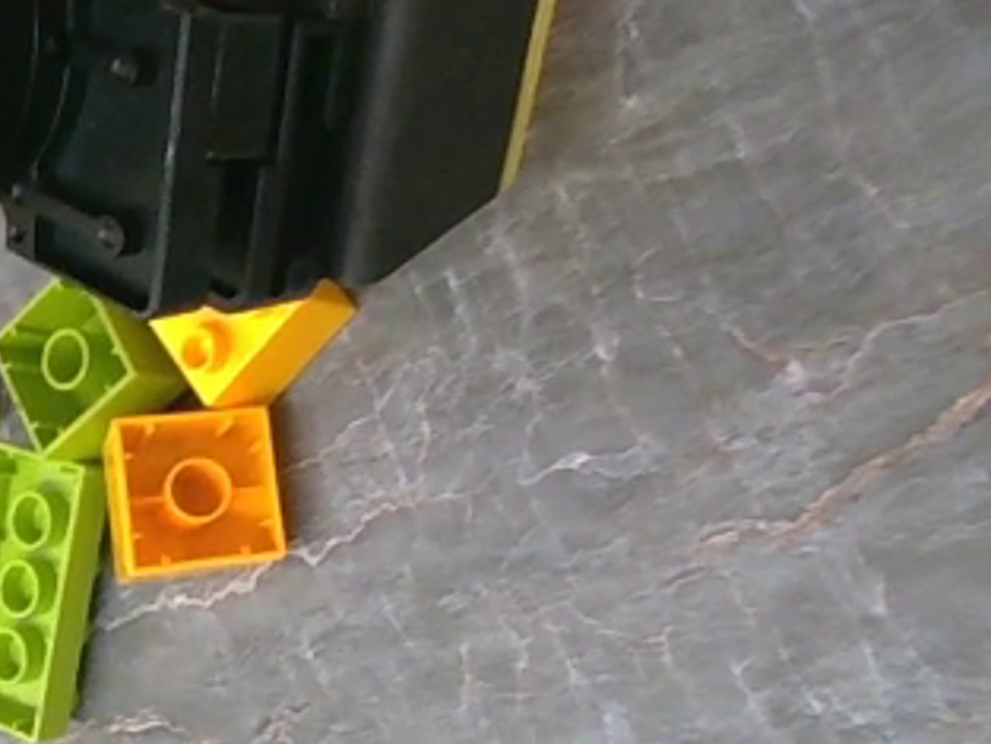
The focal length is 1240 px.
**Question:** Is the orange lego located at <197, 508> under 1.8 cm wide?
Options: Yes | No
**Answer:** No

**Question:** Which direction must the orange lego located at <197, 508> be moved, horizontally, to be centred in the photograph?
Options: right | left
**Answer:** right

